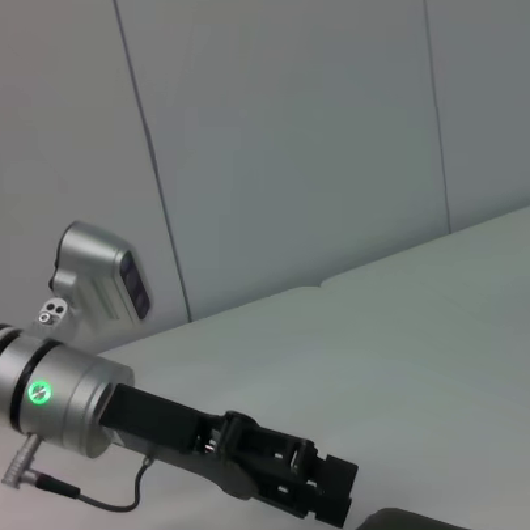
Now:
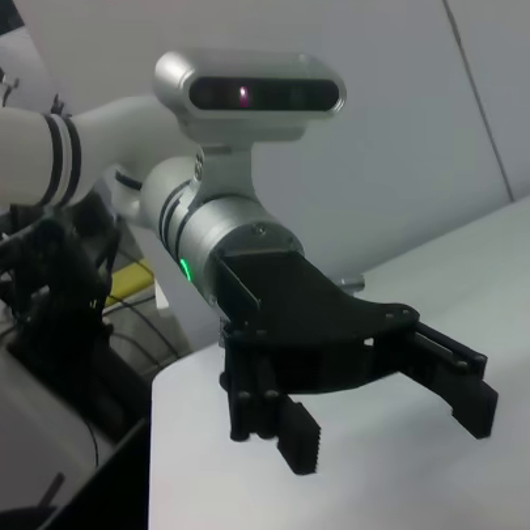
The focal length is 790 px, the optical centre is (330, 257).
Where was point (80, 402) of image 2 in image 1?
out of view
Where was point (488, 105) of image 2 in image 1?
[176, 230]
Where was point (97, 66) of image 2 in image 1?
out of view
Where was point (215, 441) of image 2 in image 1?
out of view
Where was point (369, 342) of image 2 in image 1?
moved
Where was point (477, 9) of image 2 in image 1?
[175, 143]
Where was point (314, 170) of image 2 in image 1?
out of view
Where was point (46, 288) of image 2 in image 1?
out of view
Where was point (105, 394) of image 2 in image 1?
out of view
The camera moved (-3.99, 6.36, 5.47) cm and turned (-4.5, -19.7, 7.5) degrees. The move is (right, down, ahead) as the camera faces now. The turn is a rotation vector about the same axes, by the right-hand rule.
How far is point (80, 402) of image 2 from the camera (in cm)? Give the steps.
In image 1: out of view, so can't triangulate
Depth ≈ 193.6 cm
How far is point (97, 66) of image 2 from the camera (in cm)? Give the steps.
In image 1: out of view, so can't triangulate
Depth ≈ 77.9 cm
